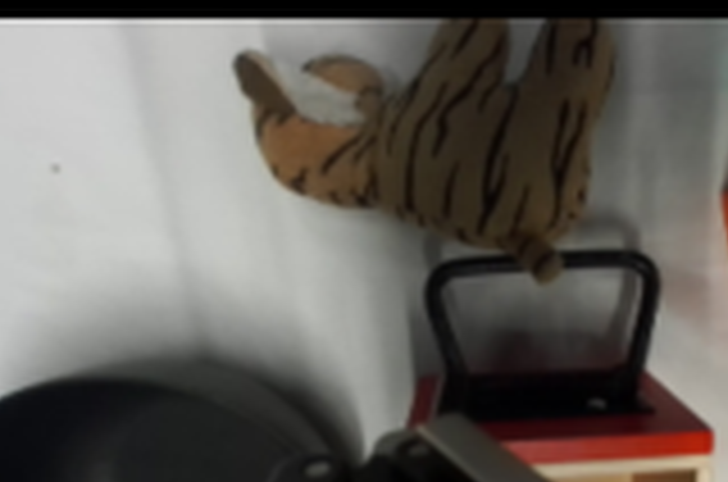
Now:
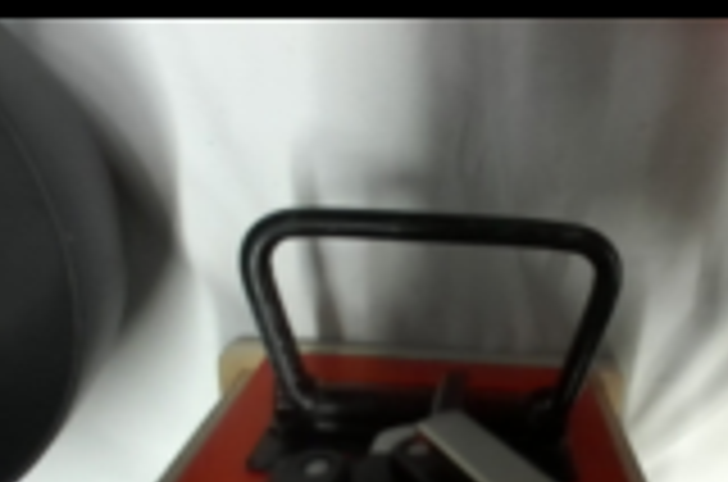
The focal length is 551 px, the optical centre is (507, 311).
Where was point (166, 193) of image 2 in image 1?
hidden
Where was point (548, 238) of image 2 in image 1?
moved
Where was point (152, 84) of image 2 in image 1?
[357, 417]
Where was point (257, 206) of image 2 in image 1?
hidden
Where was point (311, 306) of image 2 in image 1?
out of view
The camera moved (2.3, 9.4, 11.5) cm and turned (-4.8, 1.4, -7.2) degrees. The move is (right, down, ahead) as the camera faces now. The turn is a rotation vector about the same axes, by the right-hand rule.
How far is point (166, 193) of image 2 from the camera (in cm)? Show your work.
Same point in image 1: hidden, so can't triangulate
Depth ≈ 19.0 cm
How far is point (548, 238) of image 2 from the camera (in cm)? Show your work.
Same point in image 1: it moved, so can't triangulate
Depth ≈ 14.4 cm
